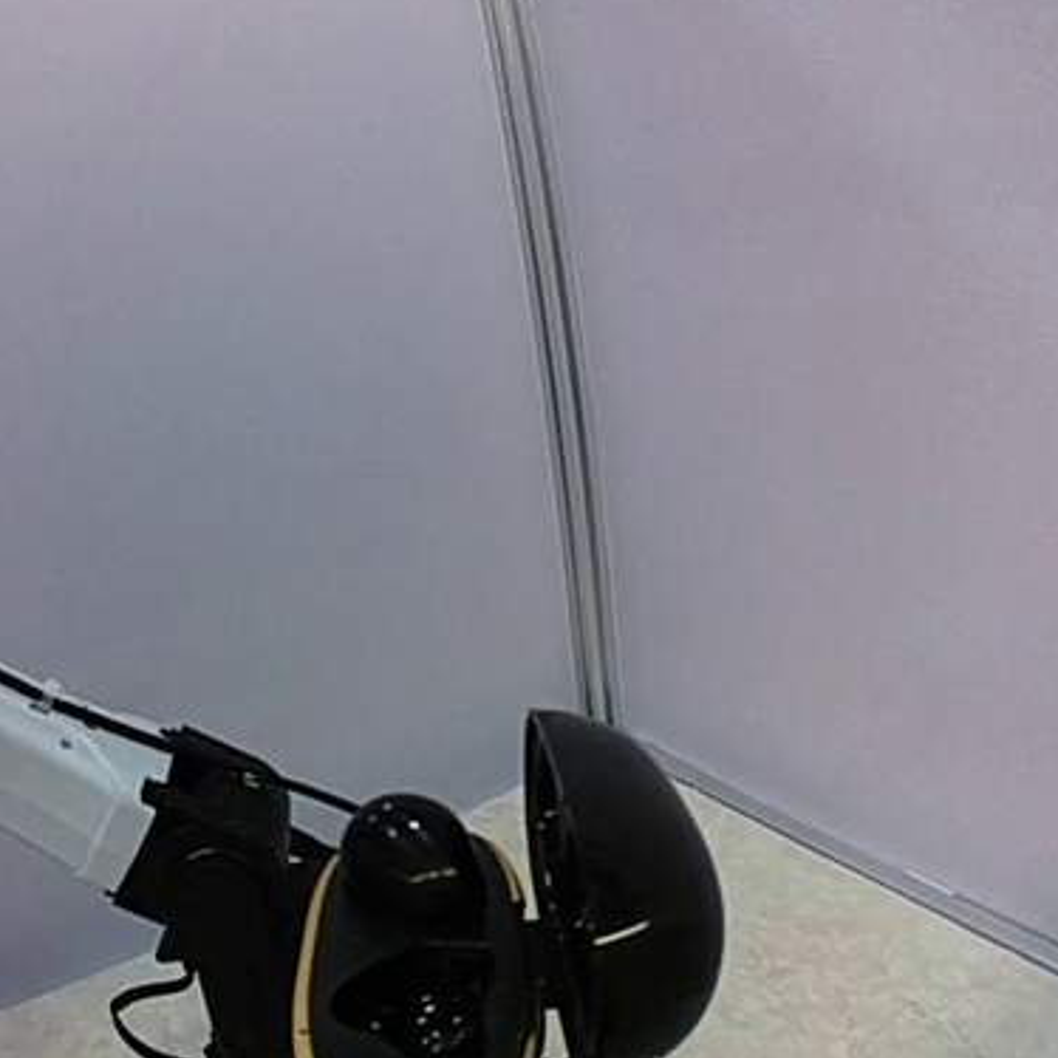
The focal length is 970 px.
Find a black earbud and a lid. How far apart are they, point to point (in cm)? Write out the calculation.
Black earbud: at (408, 847), depth ≈ 9.8 cm
Lid: at (620, 867), depth ≈ 9.0 cm
Difference across the image ≈ 2.0 cm
Depth difference = 9.8 - 9.0 = 0.8 cm
Distance = √(difference across the image² + depth difference²) = √(2.0² + 0.8²) = 2.2 cm
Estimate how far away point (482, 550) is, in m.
0.868
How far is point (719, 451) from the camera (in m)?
0.725
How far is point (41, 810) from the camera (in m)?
0.356
